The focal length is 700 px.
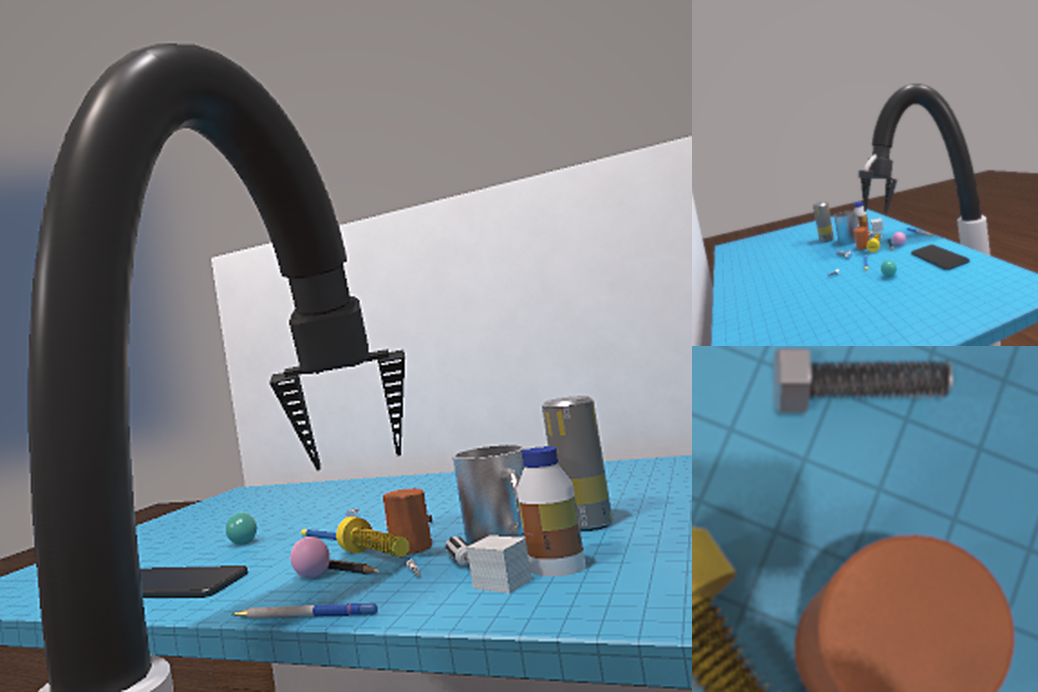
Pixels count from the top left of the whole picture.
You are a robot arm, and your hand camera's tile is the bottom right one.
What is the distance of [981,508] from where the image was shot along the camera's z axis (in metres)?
0.234

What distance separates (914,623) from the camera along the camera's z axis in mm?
159

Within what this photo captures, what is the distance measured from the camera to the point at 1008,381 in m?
0.247

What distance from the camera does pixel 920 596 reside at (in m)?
0.161

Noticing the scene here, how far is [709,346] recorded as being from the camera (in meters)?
0.230
